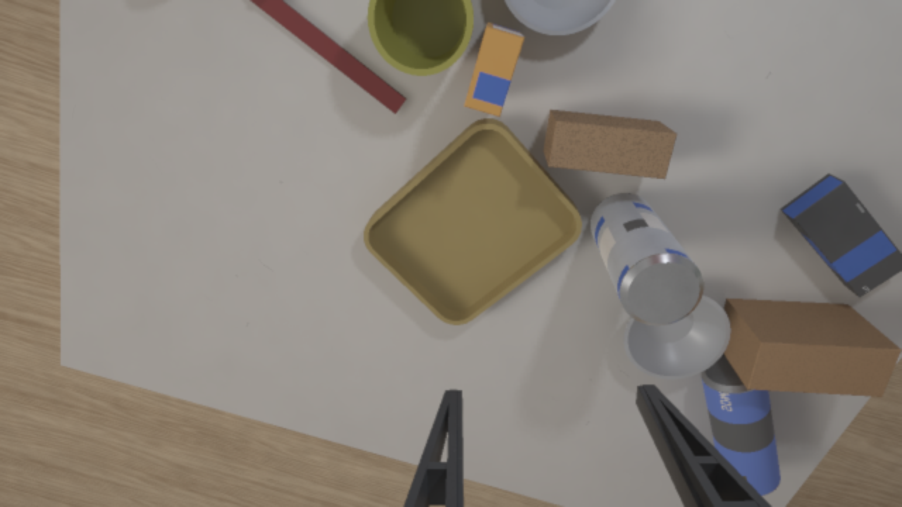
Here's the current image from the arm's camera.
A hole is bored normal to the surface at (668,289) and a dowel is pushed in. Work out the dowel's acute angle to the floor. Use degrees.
90

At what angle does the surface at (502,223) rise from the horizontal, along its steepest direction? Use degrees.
0

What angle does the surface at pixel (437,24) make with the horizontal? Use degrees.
0

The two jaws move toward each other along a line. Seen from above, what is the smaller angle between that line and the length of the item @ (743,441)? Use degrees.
74

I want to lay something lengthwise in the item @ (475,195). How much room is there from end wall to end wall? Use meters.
0.149

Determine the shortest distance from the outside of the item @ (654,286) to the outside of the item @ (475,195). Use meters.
0.010

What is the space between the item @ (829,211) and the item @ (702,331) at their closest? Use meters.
0.087

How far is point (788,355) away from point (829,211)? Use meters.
0.118

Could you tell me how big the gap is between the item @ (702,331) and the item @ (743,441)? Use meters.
0.006

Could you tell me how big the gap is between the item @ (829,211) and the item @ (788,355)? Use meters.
0.018

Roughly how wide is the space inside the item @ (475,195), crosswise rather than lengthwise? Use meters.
0.121

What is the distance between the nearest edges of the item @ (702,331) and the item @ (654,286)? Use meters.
0.041

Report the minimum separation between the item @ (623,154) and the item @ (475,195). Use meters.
0.009

